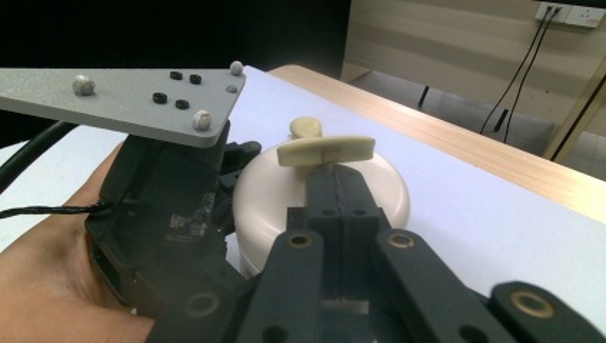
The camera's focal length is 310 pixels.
Tell which is farther away: the surface at (413, 67) or the surface at (67, 117). Use a full sentence. -> Comparing the surface at (413, 67) with the surface at (67, 117), the object at greater depth is the surface at (413, 67).
What's the distance to the surface at (257, 247) from the camera position? Use a full sentence. -> The camera is separated from the surface at (257, 247) by 3.9 inches.
depth from camera for the surface at (80, 19)
Use a full sentence. -> The camera sees the surface at (80, 19) at a depth of 22.3 inches.
What distance is there between the surface at (67, 117) and the surface at (523, 136)? Use a full sentence. -> The 3D distance between the surface at (67, 117) and the surface at (523, 136) comes to 75.9 inches.
If you measured straight from the surface at (257, 247) to the surface at (413, 67) with a ruler, what would you get? Use a full sentence. -> Measured point to point, the surface at (257, 247) and the surface at (413, 67) are 61.1 inches apart.
What distance separates the surface at (80, 19) from the surface at (95, 80)? Use a full sentence. -> The Euclidean distance from the surface at (80, 19) to the surface at (95, 80) measures 25.0 inches.
